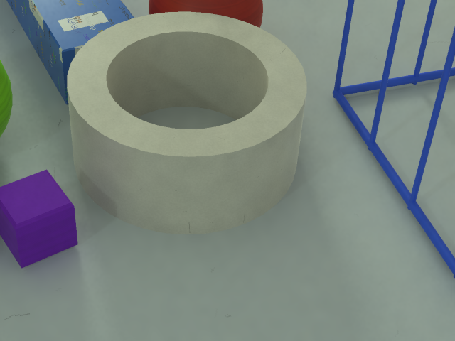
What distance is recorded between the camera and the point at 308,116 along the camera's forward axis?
478mm

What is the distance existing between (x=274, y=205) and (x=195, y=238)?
1.71 inches

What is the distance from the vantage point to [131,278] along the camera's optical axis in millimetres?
389

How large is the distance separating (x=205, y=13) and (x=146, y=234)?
0.124m

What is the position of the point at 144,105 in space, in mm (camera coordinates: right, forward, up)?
(-43, 469, 34)

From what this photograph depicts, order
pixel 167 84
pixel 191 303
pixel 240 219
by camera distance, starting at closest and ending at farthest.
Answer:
1. pixel 191 303
2. pixel 240 219
3. pixel 167 84

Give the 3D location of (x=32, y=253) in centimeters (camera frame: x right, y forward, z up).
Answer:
(-8.5, 38.7, -3.6)

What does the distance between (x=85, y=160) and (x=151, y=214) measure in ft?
0.131

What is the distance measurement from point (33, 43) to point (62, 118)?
0.065 metres

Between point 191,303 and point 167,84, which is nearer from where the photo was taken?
point 191,303

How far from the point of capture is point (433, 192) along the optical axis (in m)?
0.439

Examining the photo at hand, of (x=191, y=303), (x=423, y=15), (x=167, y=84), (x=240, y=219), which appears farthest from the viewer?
(x=423, y=15)

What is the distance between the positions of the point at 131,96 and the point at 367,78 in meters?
0.138

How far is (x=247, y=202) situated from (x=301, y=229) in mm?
30

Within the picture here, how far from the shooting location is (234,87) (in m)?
0.460

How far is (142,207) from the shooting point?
402mm

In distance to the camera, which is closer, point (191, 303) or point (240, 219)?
point (191, 303)

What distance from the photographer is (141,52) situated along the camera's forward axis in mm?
445

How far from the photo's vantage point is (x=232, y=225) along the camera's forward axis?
0.414 meters

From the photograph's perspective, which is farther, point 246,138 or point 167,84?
point 167,84

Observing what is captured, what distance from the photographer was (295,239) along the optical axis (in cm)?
41.1

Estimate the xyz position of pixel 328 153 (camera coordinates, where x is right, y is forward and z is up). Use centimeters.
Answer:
(5.2, 45.6, 0.9)

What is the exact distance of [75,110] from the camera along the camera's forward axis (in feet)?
1.310
